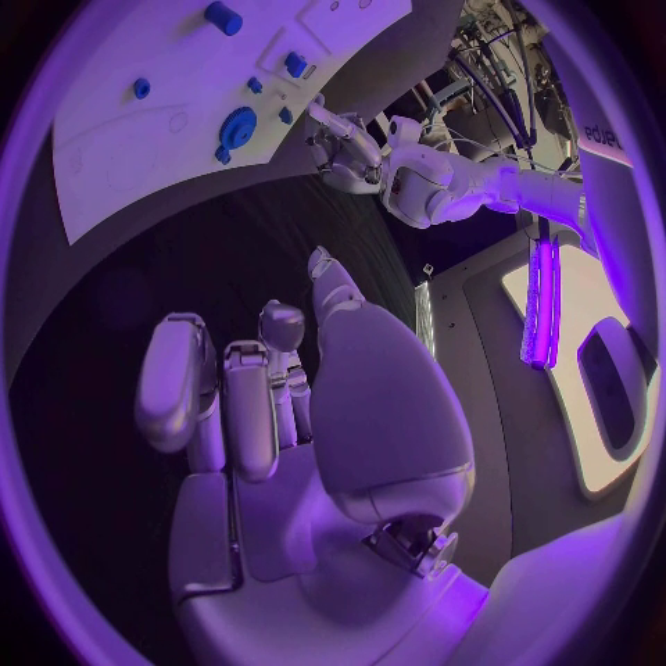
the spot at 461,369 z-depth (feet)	4.9
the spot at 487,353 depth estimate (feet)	4.5
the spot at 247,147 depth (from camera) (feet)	0.8
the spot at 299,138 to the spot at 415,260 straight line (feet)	8.8
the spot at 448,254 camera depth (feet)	7.9
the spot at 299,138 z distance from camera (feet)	1.2
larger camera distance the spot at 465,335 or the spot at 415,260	spot at 415,260
